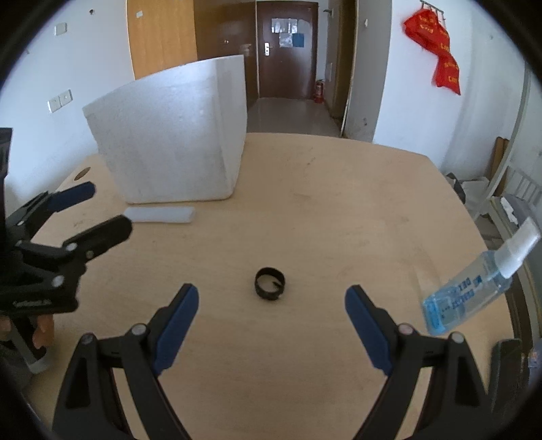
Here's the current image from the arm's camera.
> Is the spot at column 177, row 182 less than 10 inches out from the lens? Write 1 for yes and 0 for no.
1
> Using depth, how far is the spot at column 182, row 75 from the spot at column 284, row 375?
I'd say 9.8 inches.
> So how far away from us is the spot at column 284, row 375 in this picture?
I'd say 4.8 inches.
> Please compute the straight-line distance between the spot at column 319, row 392 and the spot at column 321, row 110.
My estimate is 132.5 inches.
> For this image, determine the depth of the spot at column 338, row 60.
It's 73.2 inches away.
> For this image, determine the depth of the spot at column 321, row 110.
Somewhere near 108.4 inches.
